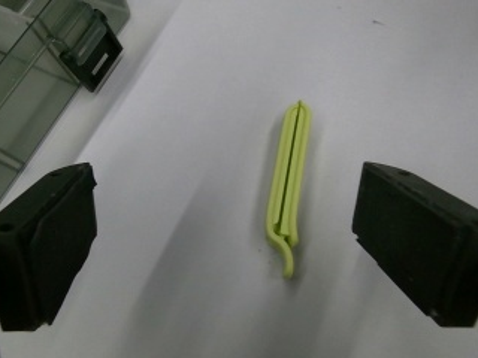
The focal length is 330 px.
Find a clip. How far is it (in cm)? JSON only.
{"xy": [289, 185], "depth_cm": 11.8}
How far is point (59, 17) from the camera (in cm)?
12.5
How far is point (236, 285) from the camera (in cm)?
12.0
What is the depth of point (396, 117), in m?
0.13
